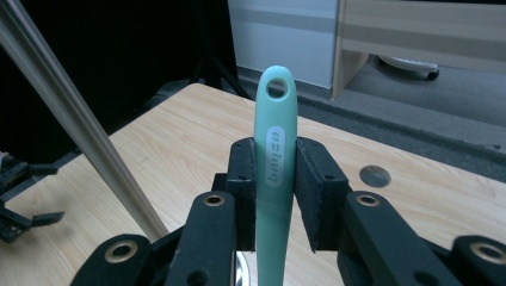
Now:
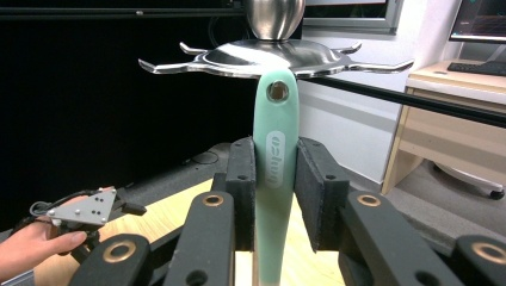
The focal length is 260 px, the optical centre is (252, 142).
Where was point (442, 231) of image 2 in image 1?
[387, 120]
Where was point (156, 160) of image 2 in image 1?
[99, 115]
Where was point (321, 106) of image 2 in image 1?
[258, 19]
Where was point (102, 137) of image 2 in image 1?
[21, 104]
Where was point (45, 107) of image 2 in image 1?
out of view
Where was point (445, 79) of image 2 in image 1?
out of view
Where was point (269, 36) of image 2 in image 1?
out of view
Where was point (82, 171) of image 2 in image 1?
[15, 145]
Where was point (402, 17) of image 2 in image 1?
out of view
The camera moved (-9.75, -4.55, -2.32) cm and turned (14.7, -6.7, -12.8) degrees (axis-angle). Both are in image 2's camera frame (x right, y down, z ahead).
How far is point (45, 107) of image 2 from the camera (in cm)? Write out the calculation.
In image 1: out of view, so can't triangulate
Depth by eye ~ 116.7 cm
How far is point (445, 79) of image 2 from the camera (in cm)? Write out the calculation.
In image 1: out of view, so can't triangulate
Depth by eye ~ 116.0 cm
